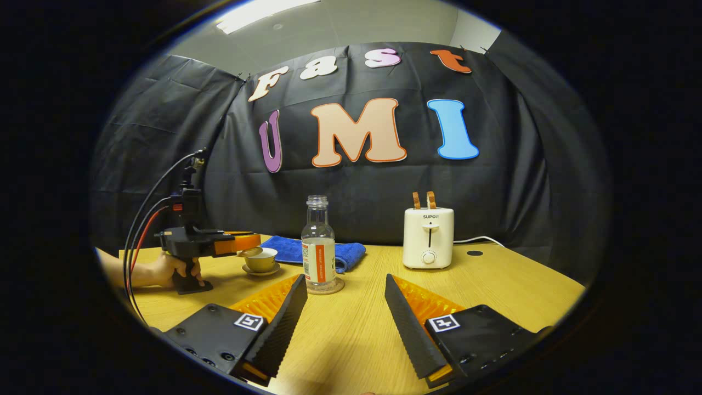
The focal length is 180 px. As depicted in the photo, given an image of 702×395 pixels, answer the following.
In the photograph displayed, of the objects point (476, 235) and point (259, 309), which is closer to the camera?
point (259, 309)

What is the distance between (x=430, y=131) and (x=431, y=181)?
0.685 feet

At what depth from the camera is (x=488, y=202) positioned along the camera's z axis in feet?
1.612

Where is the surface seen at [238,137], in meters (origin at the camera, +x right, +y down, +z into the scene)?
(-0.655, -0.419, 0.789)

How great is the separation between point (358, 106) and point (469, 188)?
0.540 m

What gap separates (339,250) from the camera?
471mm

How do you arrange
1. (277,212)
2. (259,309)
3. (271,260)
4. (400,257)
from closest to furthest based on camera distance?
(259,309) < (271,260) < (400,257) < (277,212)

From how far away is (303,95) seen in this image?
671 millimetres

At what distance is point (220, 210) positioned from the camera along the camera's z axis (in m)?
0.722

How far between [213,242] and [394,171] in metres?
0.558

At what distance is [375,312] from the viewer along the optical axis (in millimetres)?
211

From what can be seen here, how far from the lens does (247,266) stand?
1.068 feet

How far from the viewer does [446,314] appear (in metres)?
0.074

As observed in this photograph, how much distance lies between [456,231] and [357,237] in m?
0.374

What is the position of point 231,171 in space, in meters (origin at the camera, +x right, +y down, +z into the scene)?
(-0.646, -0.184, 0.766)

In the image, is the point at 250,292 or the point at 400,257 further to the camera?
the point at 400,257

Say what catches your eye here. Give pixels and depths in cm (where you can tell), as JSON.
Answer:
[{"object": "blue towel", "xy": [340, 253], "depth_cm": 43.4}, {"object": "water bottle", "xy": [318, 244]}, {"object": "teacup", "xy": [261, 259], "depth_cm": 31.9}, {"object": "counter", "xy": [493, 286]}, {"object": "white toaster", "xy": [428, 237], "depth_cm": 35.6}]

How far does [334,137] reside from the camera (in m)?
0.616
